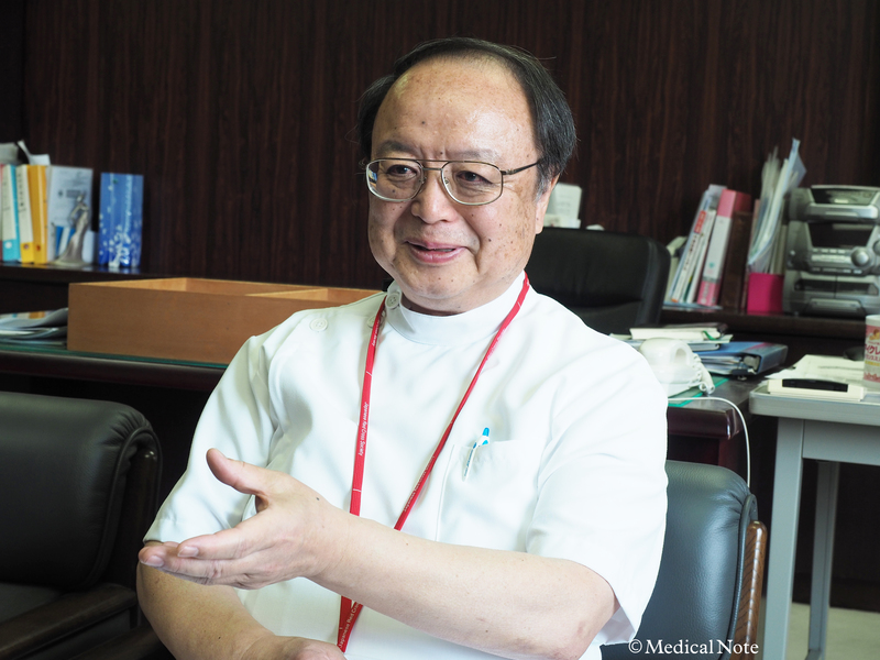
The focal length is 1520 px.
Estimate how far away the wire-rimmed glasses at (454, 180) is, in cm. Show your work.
Edges: (369, 162), (530, 167)
True span ≈ 14.5 cm
Span in pixels = sqrt((530 - 369)^2 + (167 - 162)^2) = 161 px
Depth = focal length * true span / span in pixels = 1520 * 14.5 / 161 = 136.9 cm
